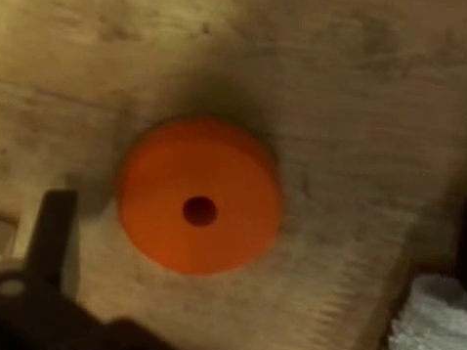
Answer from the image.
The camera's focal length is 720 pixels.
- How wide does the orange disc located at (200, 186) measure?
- 3.5 centimetres
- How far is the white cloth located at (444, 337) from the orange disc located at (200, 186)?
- 6.6 centimetres
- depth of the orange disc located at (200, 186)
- 15.2 centimetres
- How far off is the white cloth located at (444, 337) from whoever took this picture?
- 16.1 centimetres
